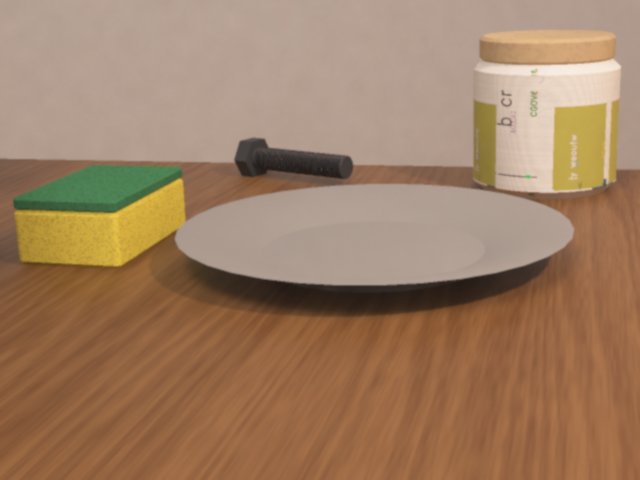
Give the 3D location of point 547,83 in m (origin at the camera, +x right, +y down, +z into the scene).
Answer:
(0.132, -0.091, 0.602)

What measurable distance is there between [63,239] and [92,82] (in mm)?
2738

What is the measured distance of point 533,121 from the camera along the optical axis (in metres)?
0.610

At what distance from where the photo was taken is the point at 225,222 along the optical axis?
21.47 inches

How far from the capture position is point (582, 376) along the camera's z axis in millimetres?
366

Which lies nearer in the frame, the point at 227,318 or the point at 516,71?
the point at 227,318

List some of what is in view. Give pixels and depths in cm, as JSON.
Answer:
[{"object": "bolt", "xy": [289, 161], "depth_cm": 69.8}, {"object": "plate", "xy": [374, 236], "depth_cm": 54.2}]

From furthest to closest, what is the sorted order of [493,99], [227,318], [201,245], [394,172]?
[394,172]
[493,99]
[201,245]
[227,318]

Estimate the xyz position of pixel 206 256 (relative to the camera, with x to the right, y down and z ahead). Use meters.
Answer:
(-0.052, 0.008, 0.476)

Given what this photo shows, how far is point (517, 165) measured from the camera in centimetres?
62.1

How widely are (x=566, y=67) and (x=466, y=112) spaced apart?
2.700m

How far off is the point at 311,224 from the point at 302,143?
106.36 inches

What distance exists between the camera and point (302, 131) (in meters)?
3.242

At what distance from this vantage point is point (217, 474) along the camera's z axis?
11.98 inches

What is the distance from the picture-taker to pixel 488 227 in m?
0.538

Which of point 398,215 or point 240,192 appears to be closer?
point 398,215

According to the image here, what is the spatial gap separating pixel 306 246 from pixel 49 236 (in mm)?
128

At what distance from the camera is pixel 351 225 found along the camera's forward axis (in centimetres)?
56.5
